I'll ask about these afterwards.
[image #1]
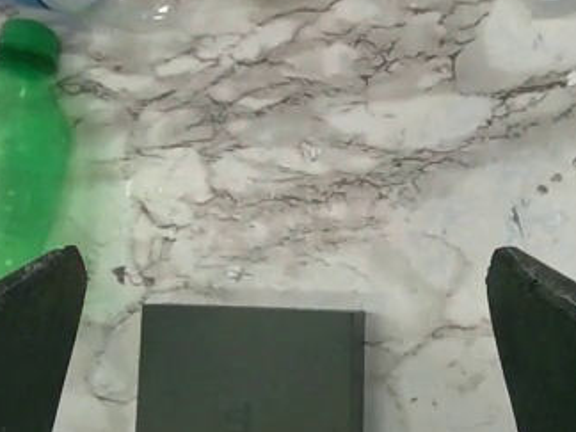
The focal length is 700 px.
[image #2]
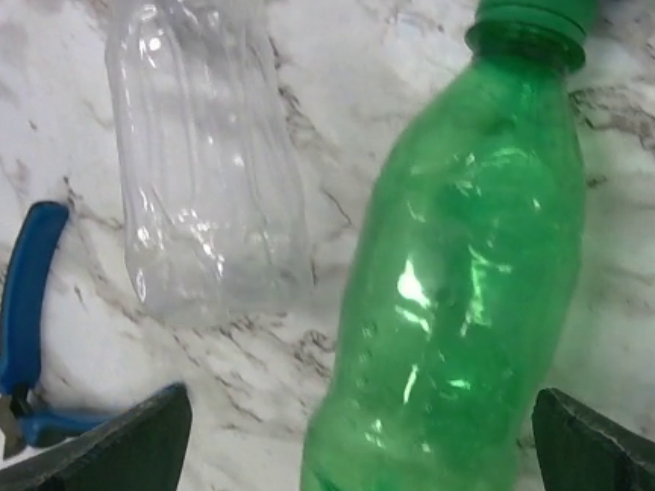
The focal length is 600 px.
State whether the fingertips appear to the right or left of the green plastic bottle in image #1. right
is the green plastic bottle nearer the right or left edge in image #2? right
